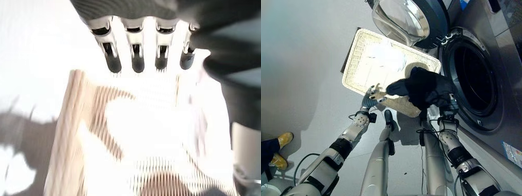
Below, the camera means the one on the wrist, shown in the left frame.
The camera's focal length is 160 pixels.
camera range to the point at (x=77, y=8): 8.5 cm.
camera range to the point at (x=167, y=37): 13.1 cm.
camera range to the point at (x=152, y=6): 7.2 cm.
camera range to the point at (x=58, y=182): 15.6 cm.
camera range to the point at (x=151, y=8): 7.4 cm.
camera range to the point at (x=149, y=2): 7.1 cm.
